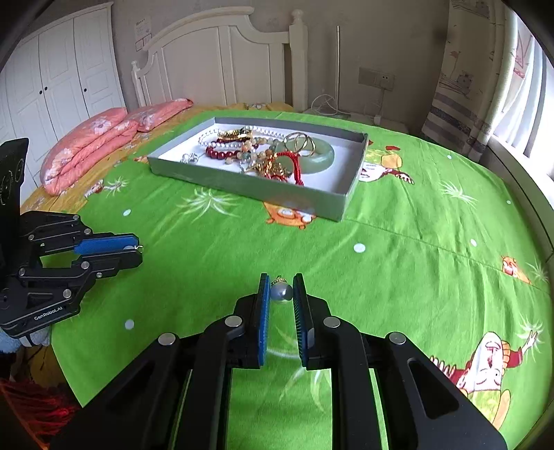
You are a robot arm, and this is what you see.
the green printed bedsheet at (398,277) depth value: 15.0 cm
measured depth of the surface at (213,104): 118.7 cm
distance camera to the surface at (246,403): 9.7 cm
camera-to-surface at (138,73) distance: 117.2 cm
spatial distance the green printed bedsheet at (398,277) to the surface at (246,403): 14.5 cm
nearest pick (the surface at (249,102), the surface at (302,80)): the surface at (302,80)
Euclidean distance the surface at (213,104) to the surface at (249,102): 27.6 cm
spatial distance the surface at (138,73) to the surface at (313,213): 206.0 cm
